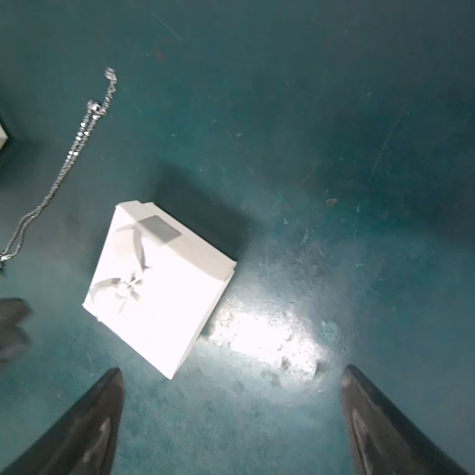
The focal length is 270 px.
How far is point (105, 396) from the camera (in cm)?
8.5
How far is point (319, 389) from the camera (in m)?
0.17
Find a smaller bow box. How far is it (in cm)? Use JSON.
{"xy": [162, 276], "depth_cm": 14.6}
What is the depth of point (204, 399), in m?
0.20
